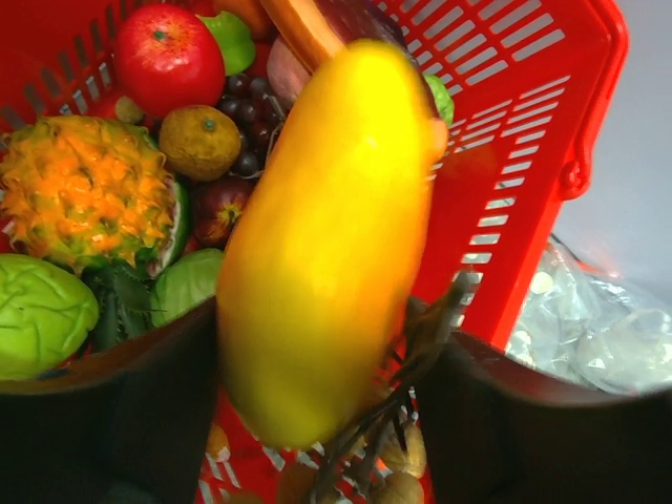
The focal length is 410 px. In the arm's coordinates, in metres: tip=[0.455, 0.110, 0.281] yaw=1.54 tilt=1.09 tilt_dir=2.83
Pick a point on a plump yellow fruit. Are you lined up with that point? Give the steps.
Plump yellow fruit: at (200, 139)
Where the gripper would land if lowered straight down: (318, 303)
Gap right in the image ≈ -0.023 m
Gap up in the image ≈ 0.112 m
Image right, in the arm's axes = (cos(yaw), sin(yaw)) = (cos(1.54), sin(1.54)) = (0.031, 1.000)
Image up, in the arm's axes = (-sin(yaw), cos(yaw)) = (-1.000, 0.031)
Move = gap right × image right + gap up × image up = -0.023 × (0.031, 1.000) + 0.112 × (-1.000, 0.031) = (-0.113, -0.020) m
Goal = tip + move = (0.455, 0.110) + (-0.113, -0.020) = (0.342, 0.090) m
Distance to move = √((-0.113)² + (-0.020)²) = 0.115 m
Lined up (within 0.02 m)? 0.115 ≥ 0.02, so no
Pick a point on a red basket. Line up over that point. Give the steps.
Red basket: at (528, 67)
Where the gripper would land if lowered straight down: (318, 303)
Gap right in the image ≈ 0.230 m
Gap up in the image ≈ 0.207 m
Image right, in the arm's axes = (cos(yaw), sin(yaw)) = (cos(1.54), sin(1.54)) = (0.031, 1.000)
Image up, in the arm's axes = (-sin(yaw), cos(yaw)) = (-1.000, 0.031)
Move = gap right × image right + gap up × image up = 0.230 × (0.031, 1.000) + 0.207 × (-1.000, 0.031) = (-0.200, 0.236) m
Goal = tip + move = (0.455, 0.110) + (-0.200, 0.236) = (0.255, 0.346) m
Distance to move = √((-0.200)² + 0.236²) = 0.309 m
Lined up before the move (within 0.02 m)? 0.309 ≥ 0.02, so no
